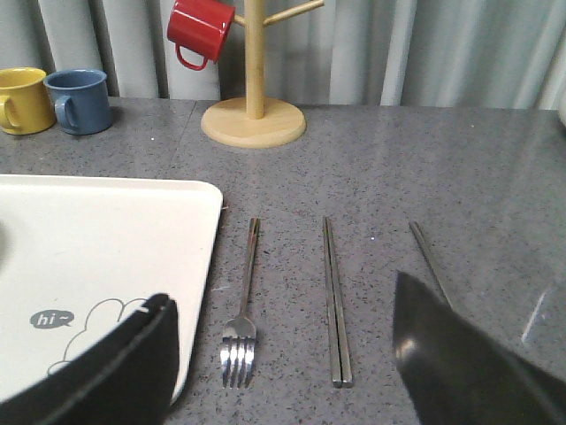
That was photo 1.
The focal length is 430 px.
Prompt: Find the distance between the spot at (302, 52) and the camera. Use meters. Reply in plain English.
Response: 0.667 m, roughly.

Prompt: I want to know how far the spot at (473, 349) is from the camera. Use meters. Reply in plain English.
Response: 0.081 m, roughly.

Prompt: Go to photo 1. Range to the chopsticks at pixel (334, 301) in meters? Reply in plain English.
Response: About 0.357 m from the camera.

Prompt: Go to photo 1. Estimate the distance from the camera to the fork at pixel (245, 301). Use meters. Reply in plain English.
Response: Estimated at 0.353 m.

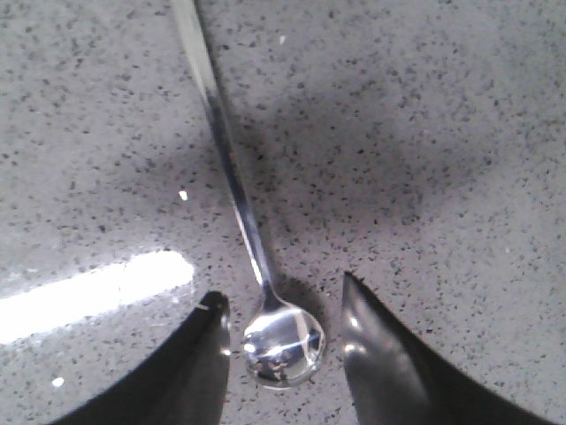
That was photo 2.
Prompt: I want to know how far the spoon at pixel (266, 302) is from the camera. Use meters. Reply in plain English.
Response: The camera is 0.192 m from the spoon at pixel (266, 302).

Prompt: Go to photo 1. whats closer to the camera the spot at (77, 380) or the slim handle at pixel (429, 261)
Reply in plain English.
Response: The closer one is the spot at (77, 380).

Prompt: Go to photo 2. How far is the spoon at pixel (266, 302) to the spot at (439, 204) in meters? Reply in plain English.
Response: My estimate is 0.090 m.

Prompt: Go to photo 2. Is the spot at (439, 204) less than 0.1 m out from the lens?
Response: nope

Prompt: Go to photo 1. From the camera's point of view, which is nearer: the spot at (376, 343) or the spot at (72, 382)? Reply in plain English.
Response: That's the spot at (72, 382).

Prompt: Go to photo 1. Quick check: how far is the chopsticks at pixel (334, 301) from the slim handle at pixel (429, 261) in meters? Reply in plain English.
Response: They're about 0.104 m apart.

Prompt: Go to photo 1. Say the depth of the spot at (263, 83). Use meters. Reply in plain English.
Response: Depth: 0.595 m.

